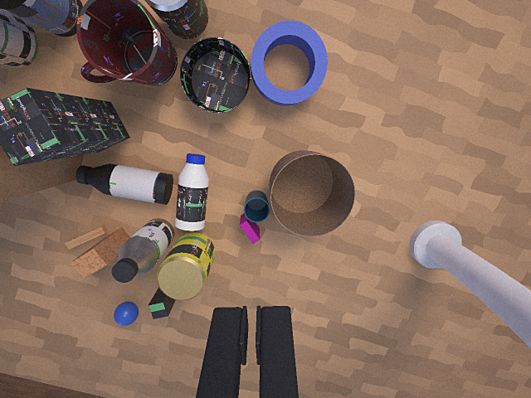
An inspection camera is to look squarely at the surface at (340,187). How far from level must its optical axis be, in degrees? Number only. 2
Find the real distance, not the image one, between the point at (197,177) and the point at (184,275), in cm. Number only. 15
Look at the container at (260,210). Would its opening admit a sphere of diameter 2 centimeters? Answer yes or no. yes
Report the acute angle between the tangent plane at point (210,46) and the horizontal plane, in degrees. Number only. 84
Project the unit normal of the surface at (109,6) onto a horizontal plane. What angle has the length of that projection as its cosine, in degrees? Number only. 2
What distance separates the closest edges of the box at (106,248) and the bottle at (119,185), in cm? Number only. 6
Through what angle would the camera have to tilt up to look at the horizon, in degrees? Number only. 76
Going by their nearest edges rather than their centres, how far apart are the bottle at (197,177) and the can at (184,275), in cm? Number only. 2
